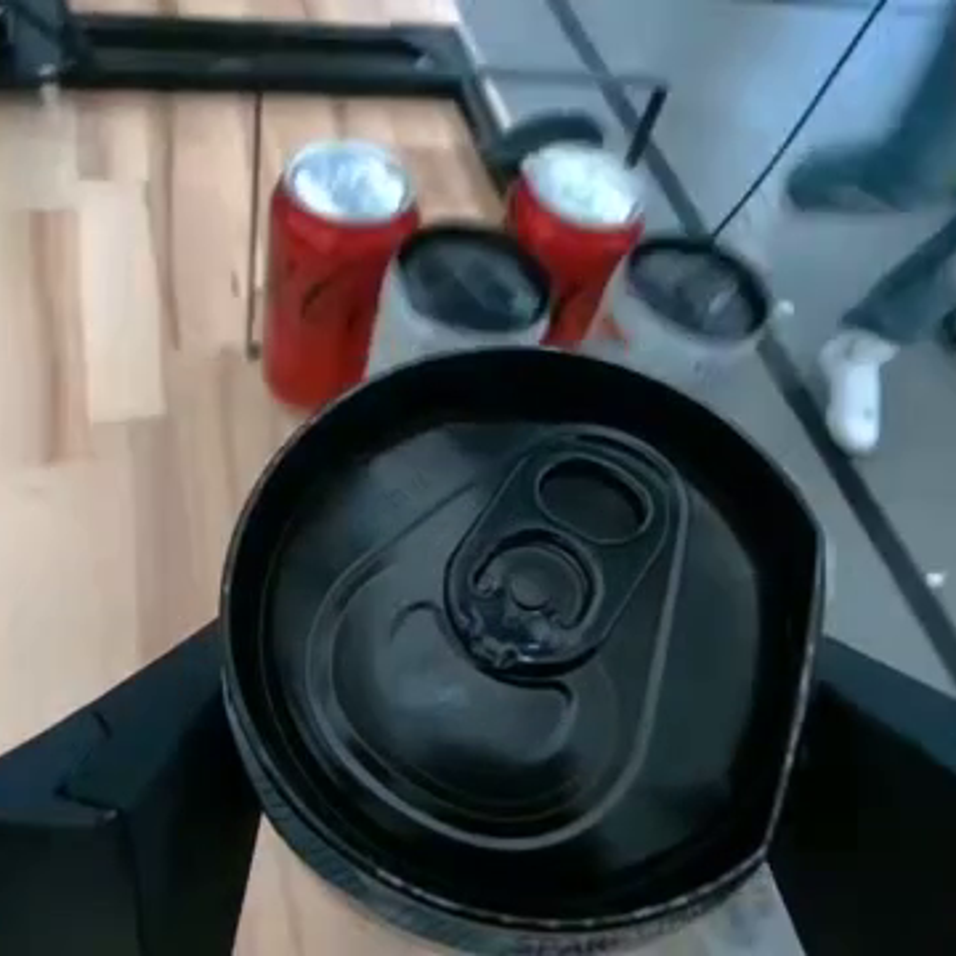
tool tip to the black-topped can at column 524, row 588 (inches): 1.1
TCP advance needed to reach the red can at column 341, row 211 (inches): 10.4
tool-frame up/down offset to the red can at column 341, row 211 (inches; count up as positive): 1.4
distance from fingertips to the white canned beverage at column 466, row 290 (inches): 7.5
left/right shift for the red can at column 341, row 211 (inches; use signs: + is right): -1.8
